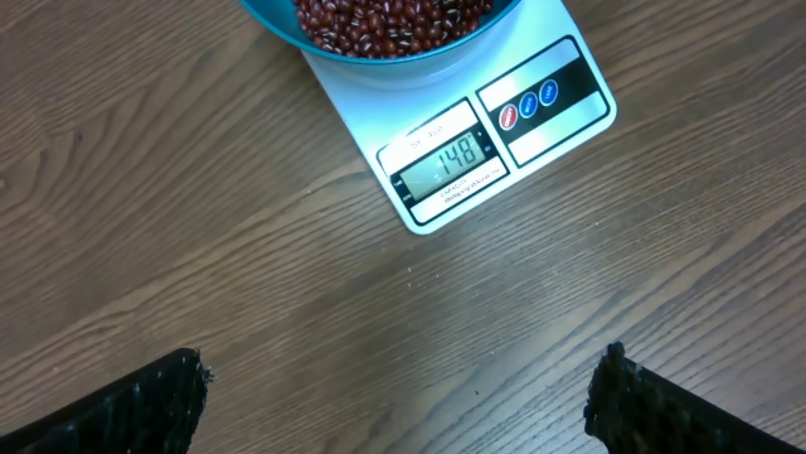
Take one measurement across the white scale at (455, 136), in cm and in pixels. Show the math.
True span ≈ 15.2 cm
Opposite edges: (360, 148), (574, 23)
Apparent span = √((574 − 360)² + (148 − 23)²) = 248 px
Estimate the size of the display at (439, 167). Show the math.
True span ≈ 5.1 cm
Opposite edges: (407, 186), (478, 145)
Apparent span = √((478 − 407)² + (186 − 145)²) = 82 px
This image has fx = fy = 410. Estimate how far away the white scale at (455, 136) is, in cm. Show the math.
Distance = focal length × true span / apparent span = 410 × 15.2 / 248 = 25.1 cm
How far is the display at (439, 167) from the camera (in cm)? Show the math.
Distance = focal length × true span / apparent span = 410 × 5.1 / 82 = 25.5 cm
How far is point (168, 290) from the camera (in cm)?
29.3
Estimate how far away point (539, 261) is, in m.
0.275
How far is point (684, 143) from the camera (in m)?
0.266
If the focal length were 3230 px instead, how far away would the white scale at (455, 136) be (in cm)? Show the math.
Distance = focal length × true span / apparent span = 3230 × 15.2 / 248 = 198.0 cm
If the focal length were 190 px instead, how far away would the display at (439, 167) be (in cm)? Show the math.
Distance = focal length × true span / apparent span = 190 × 5.1 / 82 = 11.8 cm
